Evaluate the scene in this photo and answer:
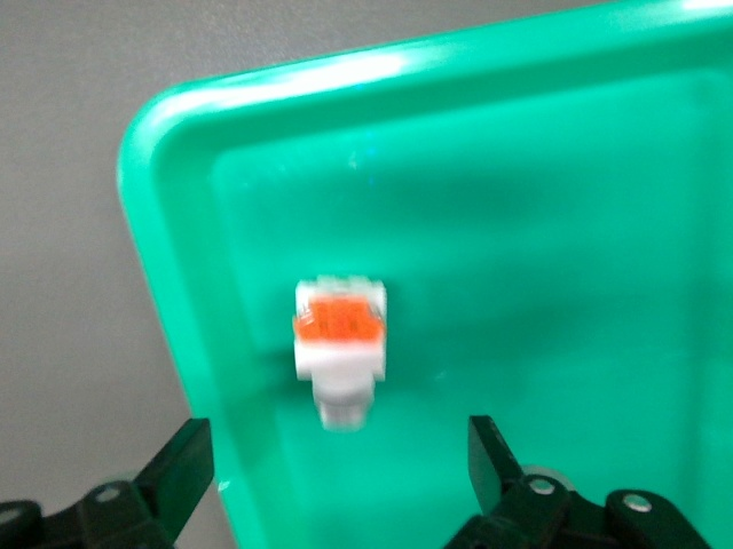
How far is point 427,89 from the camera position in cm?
16.2

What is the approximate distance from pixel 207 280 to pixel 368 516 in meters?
0.161

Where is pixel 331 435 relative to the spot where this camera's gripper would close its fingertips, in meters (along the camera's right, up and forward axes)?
(-0.010, -0.020, 0.068)

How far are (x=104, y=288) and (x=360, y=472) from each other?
16.1cm

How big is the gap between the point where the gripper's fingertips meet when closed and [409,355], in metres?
0.065

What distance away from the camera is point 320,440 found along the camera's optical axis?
234 millimetres

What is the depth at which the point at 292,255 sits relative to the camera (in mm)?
203

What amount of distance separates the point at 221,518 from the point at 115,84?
9.12 inches

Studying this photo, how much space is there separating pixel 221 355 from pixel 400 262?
0.296 ft

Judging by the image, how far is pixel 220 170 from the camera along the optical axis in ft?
0.628

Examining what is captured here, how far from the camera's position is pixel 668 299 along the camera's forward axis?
0.203 meters

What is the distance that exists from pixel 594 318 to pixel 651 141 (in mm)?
81

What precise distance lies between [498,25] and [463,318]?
0.121m

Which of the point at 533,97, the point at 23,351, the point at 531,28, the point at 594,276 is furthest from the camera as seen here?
the point at 23,351

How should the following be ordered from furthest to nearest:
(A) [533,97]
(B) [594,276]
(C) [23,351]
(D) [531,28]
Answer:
1. (C) [23,351]
2. (B) [594,276]
3. (A) [533,97]
4. (D) [531,28]

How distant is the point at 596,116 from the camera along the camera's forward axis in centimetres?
18.1

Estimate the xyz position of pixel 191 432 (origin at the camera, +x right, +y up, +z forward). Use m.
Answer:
(-0.055, -0.048, 0.137)

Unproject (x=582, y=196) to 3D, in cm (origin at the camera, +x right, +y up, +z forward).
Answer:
(9.2, 3.6, 19.1)

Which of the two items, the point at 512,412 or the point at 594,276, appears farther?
the point at 512,412

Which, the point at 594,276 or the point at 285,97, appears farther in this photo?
the point at 594,276

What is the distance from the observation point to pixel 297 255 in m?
0.203

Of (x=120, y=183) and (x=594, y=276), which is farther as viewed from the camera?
(x=594, y=276)

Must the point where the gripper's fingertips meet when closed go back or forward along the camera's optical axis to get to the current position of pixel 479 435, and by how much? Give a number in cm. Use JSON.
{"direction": "back", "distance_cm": 3.0}

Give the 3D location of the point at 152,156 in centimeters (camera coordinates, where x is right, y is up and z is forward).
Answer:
(-8.1, 4.6, 16.4)

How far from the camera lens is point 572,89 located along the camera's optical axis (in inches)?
6.97

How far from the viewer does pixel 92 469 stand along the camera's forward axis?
9.65 inches

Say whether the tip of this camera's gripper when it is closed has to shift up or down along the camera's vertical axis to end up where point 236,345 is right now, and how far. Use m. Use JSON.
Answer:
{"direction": "up", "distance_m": 0.031}
